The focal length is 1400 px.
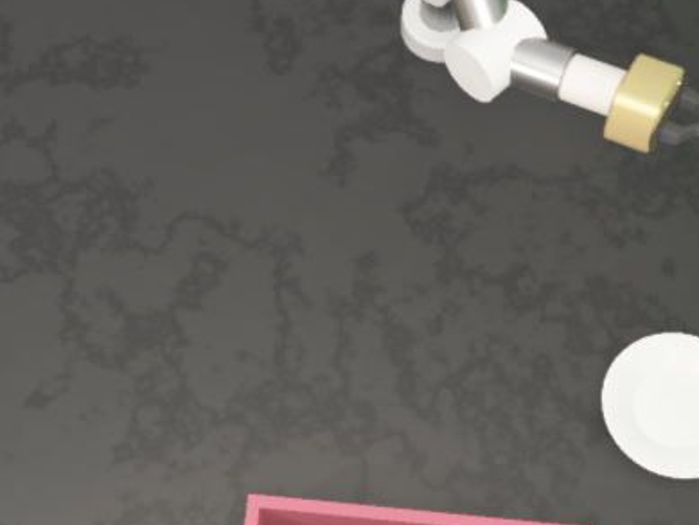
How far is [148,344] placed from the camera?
4.595ft

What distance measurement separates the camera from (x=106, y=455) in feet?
4.444

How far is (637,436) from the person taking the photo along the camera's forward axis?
53.51 inches

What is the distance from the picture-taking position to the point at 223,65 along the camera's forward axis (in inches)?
60.17

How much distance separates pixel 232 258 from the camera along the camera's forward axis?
4.720ft

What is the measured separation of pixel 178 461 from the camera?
1353 millimetres

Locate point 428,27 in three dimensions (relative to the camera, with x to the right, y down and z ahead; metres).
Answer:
(0.084, -0.251, 1.508)

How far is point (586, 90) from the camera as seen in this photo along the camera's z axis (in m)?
1.258

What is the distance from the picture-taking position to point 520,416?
1375mm

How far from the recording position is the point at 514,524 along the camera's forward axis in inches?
47.72

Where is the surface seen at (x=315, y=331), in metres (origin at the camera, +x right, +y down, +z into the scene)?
(-0.034, 0.070, 1.408)
